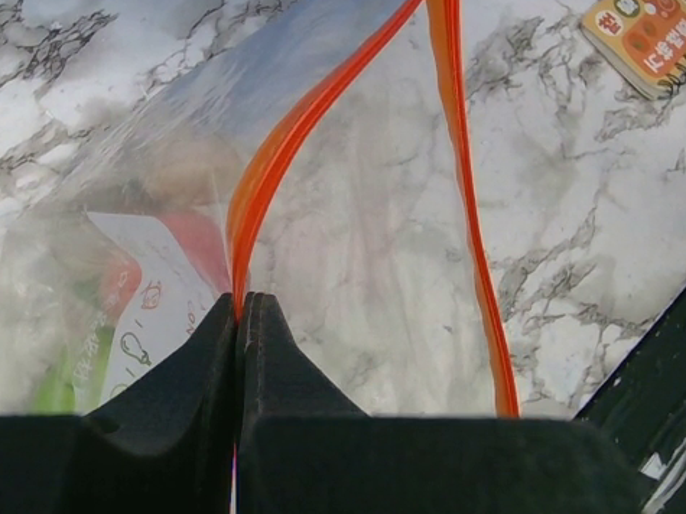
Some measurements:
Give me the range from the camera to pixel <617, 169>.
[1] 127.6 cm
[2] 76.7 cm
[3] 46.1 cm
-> 3
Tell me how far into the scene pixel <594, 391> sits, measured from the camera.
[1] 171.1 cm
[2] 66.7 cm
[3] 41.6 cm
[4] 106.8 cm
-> 3
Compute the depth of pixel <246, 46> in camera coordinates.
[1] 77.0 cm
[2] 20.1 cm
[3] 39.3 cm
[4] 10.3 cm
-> 3
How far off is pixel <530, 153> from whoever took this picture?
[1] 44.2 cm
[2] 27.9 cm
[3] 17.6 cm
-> 1
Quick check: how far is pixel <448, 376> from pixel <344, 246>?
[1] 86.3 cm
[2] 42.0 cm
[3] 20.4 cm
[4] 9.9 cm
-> 4
